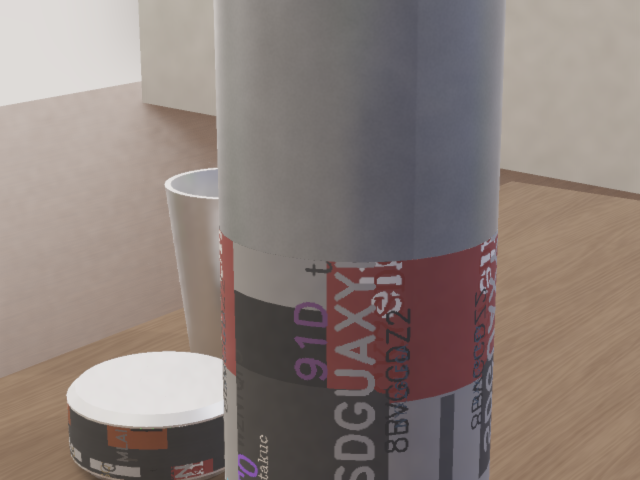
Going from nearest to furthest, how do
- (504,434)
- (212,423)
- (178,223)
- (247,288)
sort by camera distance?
(247,288)
(212,423)
(504,434)
(178,223)

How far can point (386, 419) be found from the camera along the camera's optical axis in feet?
1.249

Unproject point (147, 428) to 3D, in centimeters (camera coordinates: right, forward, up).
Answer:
(-7.5, 56.0, -8.2)

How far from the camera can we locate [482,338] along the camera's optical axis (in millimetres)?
396

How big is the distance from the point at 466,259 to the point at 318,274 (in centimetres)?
4.5

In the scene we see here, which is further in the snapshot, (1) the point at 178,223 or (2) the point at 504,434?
(1) the point at 178,223

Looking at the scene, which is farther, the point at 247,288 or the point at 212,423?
the point at 212,423

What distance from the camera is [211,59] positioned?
5605 mm

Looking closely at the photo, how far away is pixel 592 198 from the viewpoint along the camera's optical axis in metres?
1.077

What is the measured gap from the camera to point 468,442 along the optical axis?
15.71 inches

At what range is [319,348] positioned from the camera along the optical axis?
0.376m

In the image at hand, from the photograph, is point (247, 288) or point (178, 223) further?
point (178, 223)

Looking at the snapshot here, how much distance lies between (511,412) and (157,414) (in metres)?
0.189

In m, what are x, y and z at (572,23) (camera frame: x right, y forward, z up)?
(0.843, 4.313, 0.723)

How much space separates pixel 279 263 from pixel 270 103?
47 millimetres

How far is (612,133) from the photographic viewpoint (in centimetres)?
429.0

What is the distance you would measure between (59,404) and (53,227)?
3.289 meters

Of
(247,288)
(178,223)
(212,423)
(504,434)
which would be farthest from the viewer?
(178,223)

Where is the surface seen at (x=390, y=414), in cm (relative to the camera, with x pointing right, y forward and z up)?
(2.1, 38.1, -5.1)

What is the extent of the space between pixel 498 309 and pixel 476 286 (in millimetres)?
423

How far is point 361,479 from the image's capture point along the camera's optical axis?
0.385 meters

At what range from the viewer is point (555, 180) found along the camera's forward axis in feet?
14.612
